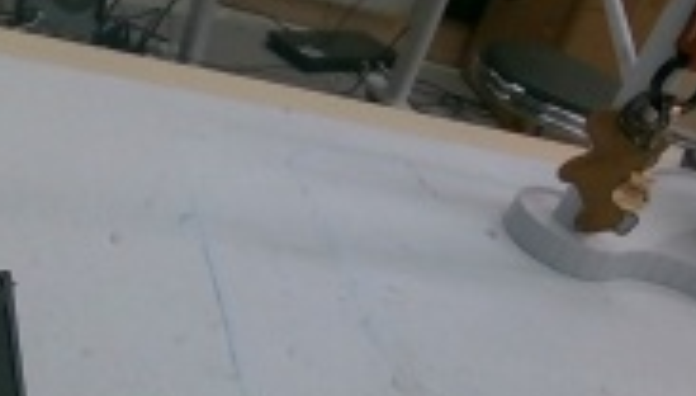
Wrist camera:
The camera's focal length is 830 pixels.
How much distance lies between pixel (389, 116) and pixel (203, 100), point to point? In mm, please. 154 mm
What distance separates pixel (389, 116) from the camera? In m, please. 0.521 m
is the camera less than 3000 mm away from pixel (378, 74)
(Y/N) Y
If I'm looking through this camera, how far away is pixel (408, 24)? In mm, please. 2111 mm
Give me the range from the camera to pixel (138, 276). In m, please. 0.266 m
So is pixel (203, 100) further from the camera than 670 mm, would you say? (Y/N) N
